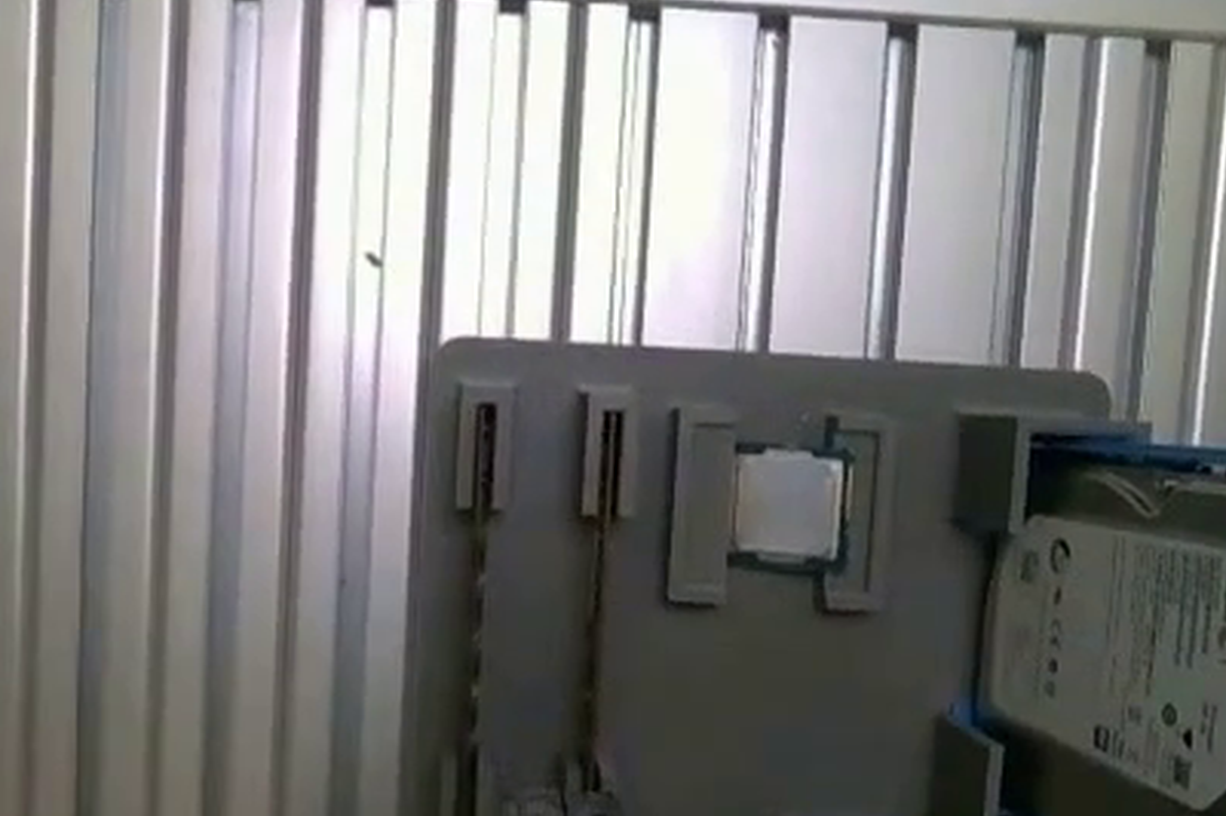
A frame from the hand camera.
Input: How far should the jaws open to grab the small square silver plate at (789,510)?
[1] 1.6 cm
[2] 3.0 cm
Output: 2
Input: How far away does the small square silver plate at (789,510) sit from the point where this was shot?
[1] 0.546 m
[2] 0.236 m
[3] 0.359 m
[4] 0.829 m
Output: 3
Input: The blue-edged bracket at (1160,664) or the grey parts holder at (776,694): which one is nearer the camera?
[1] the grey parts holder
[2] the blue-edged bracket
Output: 2
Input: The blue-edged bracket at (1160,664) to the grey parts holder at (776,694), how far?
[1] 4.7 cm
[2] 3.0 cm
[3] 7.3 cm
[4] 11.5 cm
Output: 4
